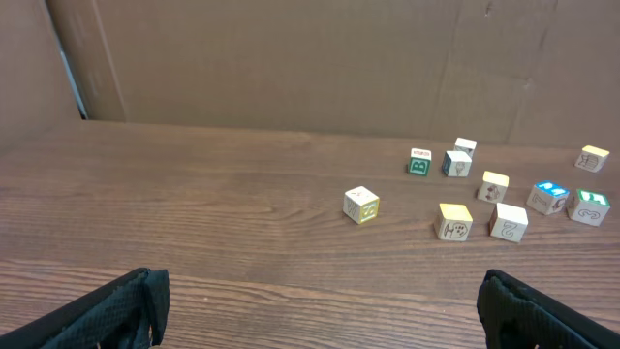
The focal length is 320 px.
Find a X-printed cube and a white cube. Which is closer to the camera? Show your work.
X-printed cube: pixel (547, 198), depth ≈ 39.8 cm
White cube: pixel (509, 218), depth ≈ 35.2 cm
Depths: 35.2 < 39.8
Closer: white cube
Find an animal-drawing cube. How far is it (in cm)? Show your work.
Position in the image: (452, 222)
Edges: (451, 239), (454, 205)
Apparent size = √((454 − 451)² + (239 − 205)²) = 34 px
True size ≈ 4.0 cm
Depth = focal length × true size / apparent size = 320 × 4.0 / 34 = 37.6 cm
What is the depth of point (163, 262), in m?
0.323
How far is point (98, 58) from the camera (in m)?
0.640
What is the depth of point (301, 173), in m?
0.485
